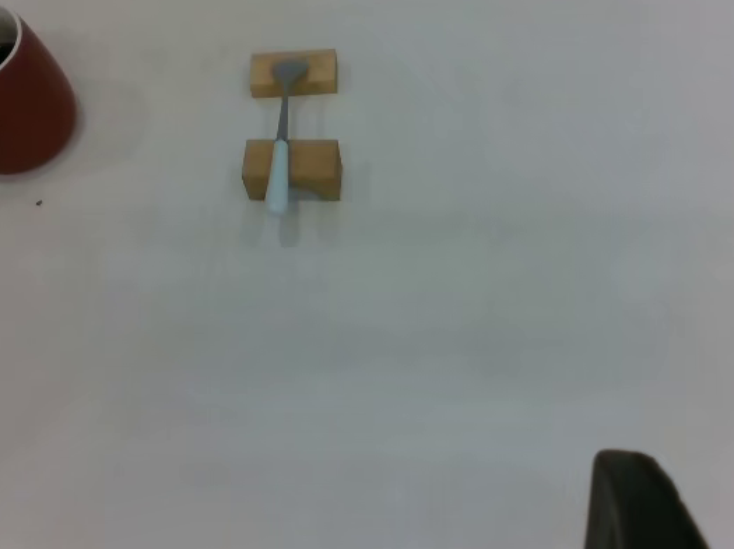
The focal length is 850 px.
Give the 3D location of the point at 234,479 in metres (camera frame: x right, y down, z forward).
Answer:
(-0.074, 0.114, 0.472)

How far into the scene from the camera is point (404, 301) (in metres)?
0.521

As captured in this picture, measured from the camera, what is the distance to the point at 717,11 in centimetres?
62.1

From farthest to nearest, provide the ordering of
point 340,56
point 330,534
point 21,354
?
point 340,56, point 21,354, point 330,534

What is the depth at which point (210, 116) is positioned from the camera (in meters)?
0.599

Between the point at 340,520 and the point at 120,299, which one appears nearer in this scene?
the point at 340,520

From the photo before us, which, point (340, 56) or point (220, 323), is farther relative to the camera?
point (340, 56)

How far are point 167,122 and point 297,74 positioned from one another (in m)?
0.097

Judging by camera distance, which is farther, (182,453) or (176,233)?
(176,233)

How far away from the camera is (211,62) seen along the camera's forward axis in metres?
0.623

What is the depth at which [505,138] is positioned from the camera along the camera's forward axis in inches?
22.68

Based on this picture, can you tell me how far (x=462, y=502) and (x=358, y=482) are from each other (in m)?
0.057

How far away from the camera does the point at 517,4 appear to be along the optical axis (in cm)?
63.5

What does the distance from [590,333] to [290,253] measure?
7.53 inches

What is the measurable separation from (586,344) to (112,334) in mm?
285

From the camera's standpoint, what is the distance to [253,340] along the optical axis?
51.3cm

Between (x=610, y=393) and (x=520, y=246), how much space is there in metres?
0.107

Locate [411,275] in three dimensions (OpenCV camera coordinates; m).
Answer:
(0.028, 0.001, 0.529)

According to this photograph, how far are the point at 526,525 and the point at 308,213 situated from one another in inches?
9.31

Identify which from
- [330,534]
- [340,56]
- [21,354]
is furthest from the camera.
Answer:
[340,56]

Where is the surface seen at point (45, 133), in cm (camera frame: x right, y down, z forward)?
(-21.4, -9.4, 57.2)

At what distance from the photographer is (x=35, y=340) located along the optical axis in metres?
0.521

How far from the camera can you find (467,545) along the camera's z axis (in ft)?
1.473
